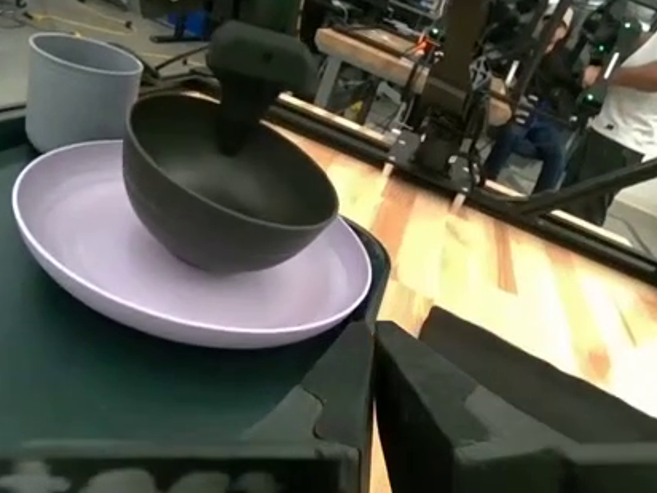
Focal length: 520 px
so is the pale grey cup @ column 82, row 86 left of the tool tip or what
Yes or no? yes
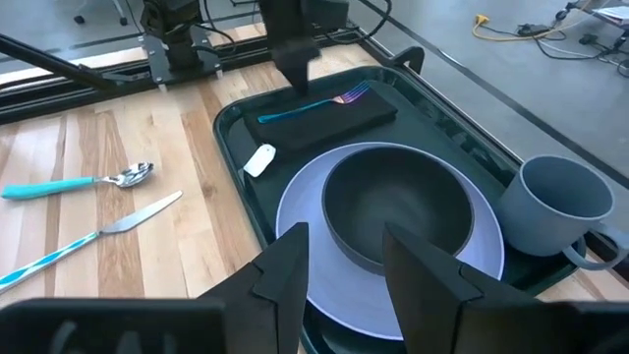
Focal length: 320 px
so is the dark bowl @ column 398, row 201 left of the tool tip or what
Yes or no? no
